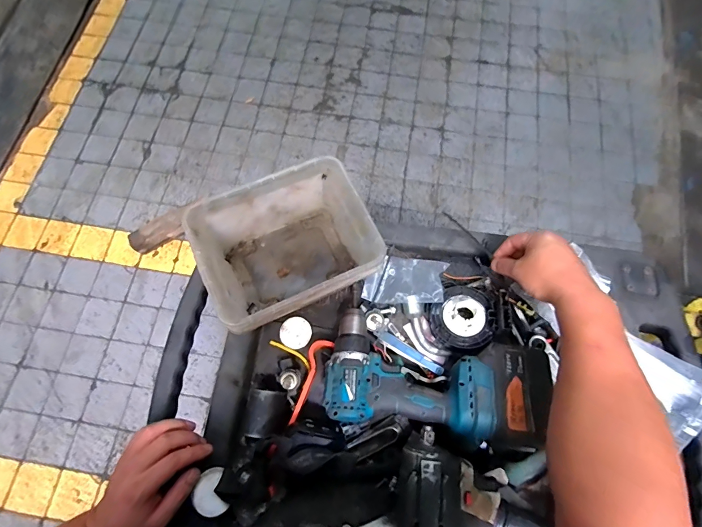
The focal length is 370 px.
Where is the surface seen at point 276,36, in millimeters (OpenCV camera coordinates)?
(-414, -1261, 2043)

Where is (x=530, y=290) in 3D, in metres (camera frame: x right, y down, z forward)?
(0.211, 0.032, 0.431)

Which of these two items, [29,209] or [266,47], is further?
[266,47]

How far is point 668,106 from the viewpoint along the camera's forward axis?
194.0cm

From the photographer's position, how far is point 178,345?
0.513m

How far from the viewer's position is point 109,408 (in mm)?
1418

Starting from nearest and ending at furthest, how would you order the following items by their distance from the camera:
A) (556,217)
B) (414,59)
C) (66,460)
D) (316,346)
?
1. (316,346)
2. (66,460)
3. (556,217)
4. (414,59)

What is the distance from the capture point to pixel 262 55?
6.500ft

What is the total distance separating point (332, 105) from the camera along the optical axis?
1.885m

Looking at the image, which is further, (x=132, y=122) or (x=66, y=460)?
(x=132, y=122)

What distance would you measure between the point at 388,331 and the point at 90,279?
62.73 inches

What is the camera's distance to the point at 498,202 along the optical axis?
1.698 metres

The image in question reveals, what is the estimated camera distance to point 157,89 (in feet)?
6.279

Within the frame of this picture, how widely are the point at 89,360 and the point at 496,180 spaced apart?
1932 mm

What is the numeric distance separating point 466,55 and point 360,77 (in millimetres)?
601

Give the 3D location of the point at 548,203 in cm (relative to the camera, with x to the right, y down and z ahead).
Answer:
(93.9, -28.7, 174.7)

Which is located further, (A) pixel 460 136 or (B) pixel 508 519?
(A) pixel 460 136

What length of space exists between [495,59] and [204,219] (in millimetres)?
2114

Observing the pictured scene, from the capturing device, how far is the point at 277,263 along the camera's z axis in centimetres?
53.3

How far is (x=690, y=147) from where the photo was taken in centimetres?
187.9

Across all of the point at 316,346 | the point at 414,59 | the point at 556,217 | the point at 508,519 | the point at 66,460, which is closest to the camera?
the point at 508,519

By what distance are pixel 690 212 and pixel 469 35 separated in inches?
56.57

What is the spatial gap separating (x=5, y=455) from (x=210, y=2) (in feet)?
7.969
